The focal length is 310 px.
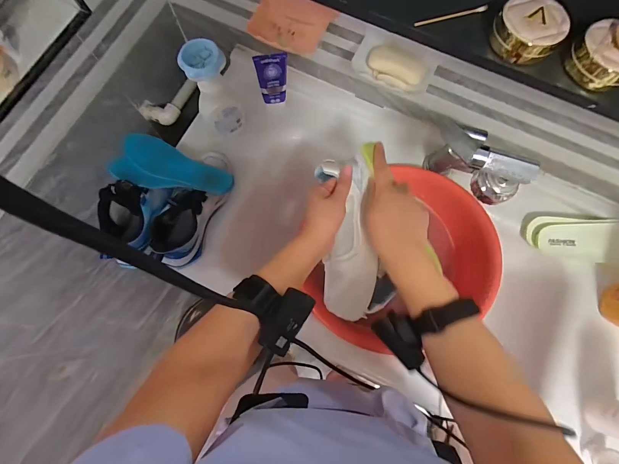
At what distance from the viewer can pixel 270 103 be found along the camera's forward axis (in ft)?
2.075

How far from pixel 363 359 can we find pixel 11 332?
0.741m

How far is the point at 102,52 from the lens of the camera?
579mm

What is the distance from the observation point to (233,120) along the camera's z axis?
60.1 centimetres

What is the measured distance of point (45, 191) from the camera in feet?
1.866

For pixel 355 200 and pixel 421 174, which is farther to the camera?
pixel 421 174

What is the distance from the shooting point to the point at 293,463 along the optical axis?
0.236 m

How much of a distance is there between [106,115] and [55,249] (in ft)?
1.042

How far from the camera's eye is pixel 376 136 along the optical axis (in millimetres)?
661

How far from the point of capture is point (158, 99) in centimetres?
76.1

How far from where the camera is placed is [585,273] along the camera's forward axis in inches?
22.76

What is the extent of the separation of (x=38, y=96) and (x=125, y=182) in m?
0.207

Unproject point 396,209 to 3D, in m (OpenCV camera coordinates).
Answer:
(0.111, -0.029, 0.391)

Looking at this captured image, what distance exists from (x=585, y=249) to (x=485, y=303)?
25.4 centimetres

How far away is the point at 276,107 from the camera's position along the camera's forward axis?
2.126ft

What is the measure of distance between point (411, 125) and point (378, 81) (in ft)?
0.578

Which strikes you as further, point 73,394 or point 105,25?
point 73,394

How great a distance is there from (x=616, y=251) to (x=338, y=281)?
0.584m

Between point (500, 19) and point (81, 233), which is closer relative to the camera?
point (81, 233)

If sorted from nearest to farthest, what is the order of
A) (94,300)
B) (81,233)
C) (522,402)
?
(81,233), (522,402), (94,300)

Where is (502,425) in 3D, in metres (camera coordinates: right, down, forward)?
(0.169, 0.169, 0.267)

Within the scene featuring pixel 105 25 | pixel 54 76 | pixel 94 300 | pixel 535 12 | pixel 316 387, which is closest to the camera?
pixel 535 12

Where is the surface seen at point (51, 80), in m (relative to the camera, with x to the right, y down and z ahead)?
(-0.432, -0.253, 0.510)
